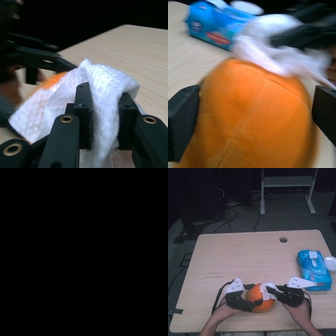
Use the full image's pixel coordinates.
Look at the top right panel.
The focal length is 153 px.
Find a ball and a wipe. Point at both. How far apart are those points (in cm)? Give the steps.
Ball: pixel (252, 119), depth ≈ 7.8 cm
Wipe: pixel (269, 52), depth ≈ 11.1 cm
Difference across the image ≈ 4.3 cm
Depth difference = 11.1 - 7.8 = 3.3 cm
Straight-line distance = √(difference across the image² + depth difference²) = √(4.3² + 3.3²) = 5.4 cm
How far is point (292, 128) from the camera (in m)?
0.10
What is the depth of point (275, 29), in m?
0.12
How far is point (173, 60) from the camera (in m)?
0.30
